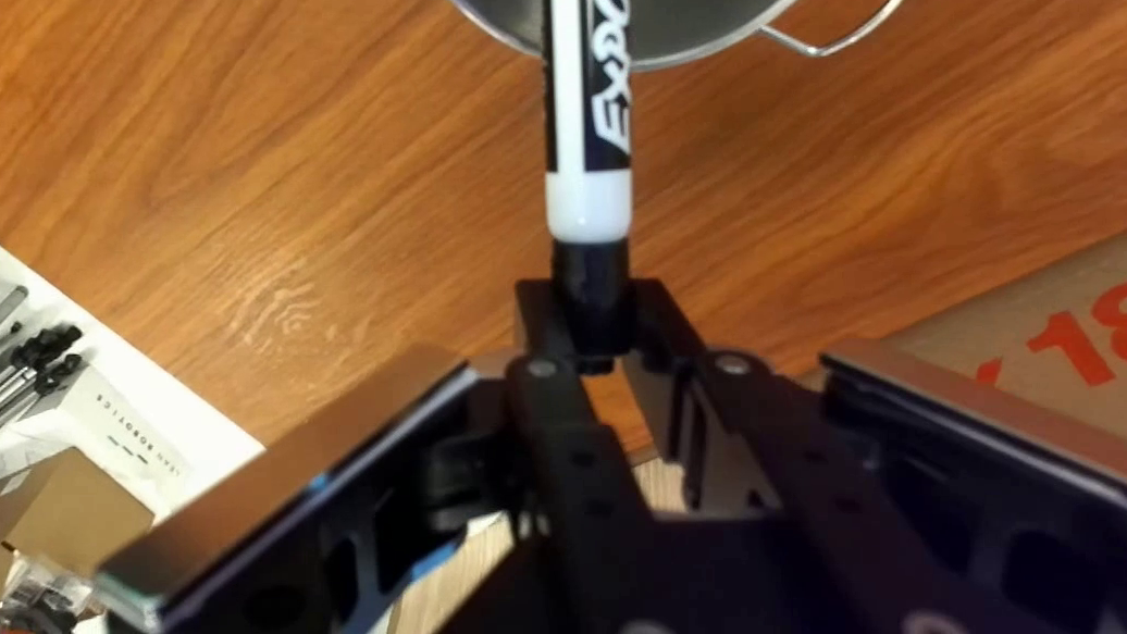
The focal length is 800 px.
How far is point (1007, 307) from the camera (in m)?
0.25
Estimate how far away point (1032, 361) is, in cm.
23.6
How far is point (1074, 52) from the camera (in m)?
0.22
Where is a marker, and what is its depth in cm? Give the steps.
Pixel: (590, 255)
Edges: (546, 104), (630, 101)
Size in the image = √((630 - 546)² + (104 - 101)²) = 84 px
True size ≈ 1.5 cm
Distance from the camera = focal length · true size / size in the image = 800 · 1.5 / 84 = 14.3 cm
